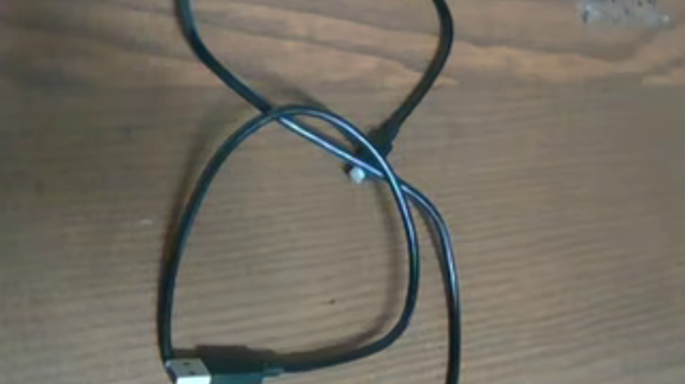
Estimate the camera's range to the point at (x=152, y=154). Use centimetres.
26.0 centimetres.

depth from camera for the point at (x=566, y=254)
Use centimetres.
35.4 centimetres.

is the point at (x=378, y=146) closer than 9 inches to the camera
No.

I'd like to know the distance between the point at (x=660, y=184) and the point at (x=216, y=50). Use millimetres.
268 millimetres.

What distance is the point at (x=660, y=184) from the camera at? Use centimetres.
40.2 centimetres.

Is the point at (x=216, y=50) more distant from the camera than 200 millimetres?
Yes.

